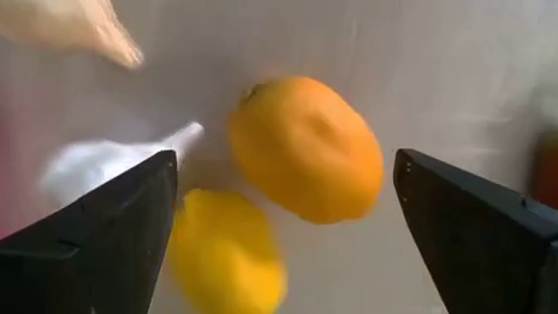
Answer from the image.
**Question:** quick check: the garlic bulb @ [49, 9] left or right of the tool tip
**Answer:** left

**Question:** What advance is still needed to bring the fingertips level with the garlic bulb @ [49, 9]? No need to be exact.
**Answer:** 2 in

